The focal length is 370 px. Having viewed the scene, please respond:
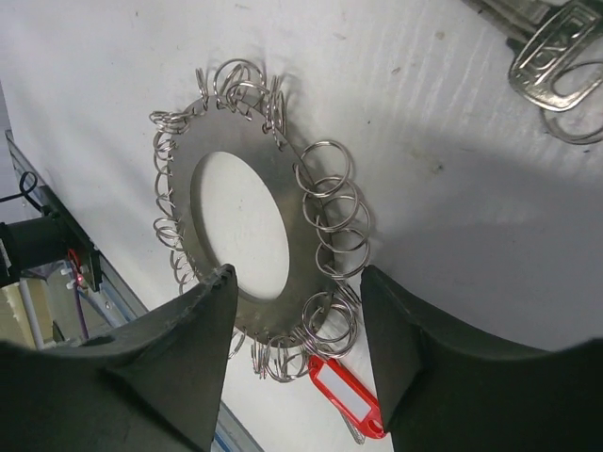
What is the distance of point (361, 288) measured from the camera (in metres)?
0.15

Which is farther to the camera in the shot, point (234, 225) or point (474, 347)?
point (234, 225)

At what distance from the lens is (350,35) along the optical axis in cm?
12.9

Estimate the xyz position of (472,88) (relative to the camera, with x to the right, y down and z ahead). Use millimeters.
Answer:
(49, -41, 106)

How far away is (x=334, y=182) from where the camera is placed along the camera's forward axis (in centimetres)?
15.1

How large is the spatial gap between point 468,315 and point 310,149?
0.09 meters

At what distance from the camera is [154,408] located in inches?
2.61

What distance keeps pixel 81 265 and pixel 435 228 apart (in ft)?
1.58

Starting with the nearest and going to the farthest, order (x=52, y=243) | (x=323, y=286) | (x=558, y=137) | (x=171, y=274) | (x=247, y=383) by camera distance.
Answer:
(x=558, y=137) < (x=323, y=286) < (x=247, y=383) < (x=171, y=274) < (x=52, y=243)

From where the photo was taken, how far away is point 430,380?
72mm

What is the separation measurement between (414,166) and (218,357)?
0.09 m

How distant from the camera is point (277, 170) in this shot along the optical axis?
6.73 inches

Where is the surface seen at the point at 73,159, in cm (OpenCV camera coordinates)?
(-25.3, -7.6, 40.1)

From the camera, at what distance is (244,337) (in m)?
0.23

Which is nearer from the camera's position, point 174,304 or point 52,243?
point 174,304

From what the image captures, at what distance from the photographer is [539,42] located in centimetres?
9.2

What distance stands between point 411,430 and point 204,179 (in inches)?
6.99
